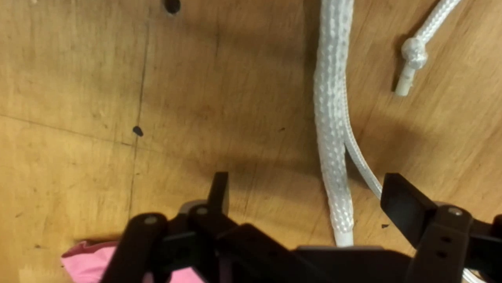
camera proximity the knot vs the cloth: The knot
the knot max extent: 16 millimetres
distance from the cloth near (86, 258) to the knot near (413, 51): 227 millimetres
